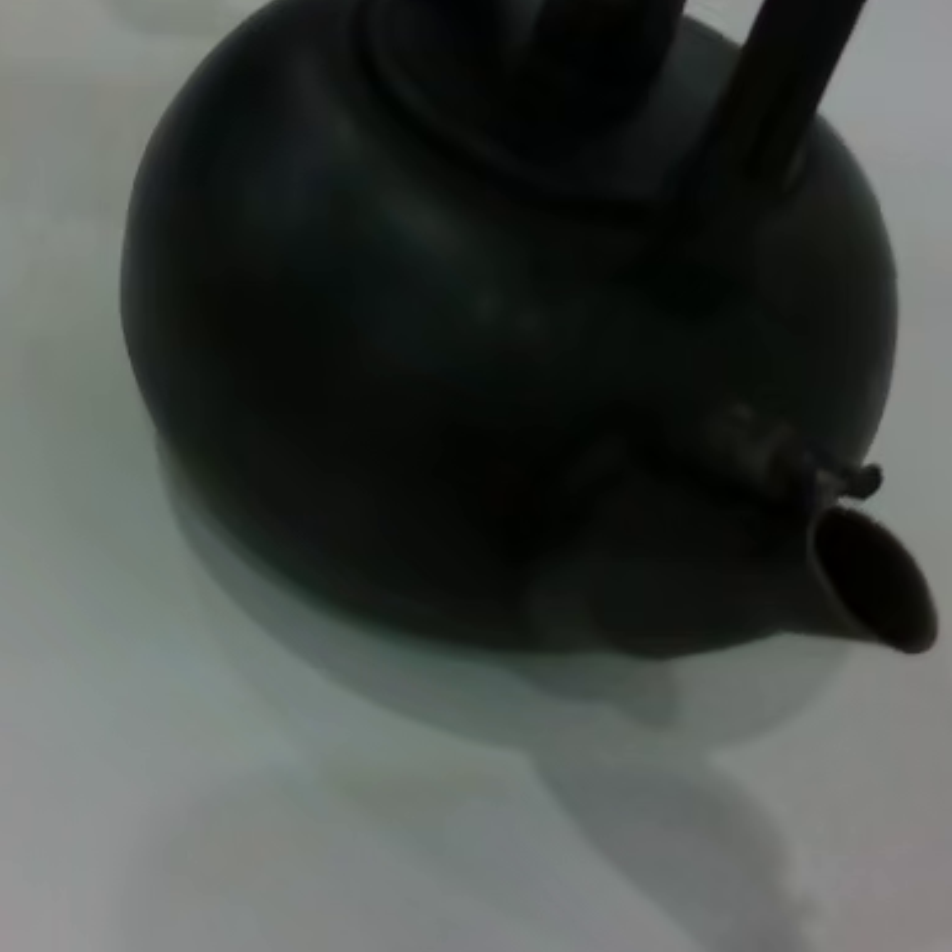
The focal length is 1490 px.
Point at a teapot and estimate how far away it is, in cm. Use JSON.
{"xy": [511, 277], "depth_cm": 19.5}
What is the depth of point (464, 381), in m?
0.197
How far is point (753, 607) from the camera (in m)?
0.173
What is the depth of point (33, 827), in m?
0.212
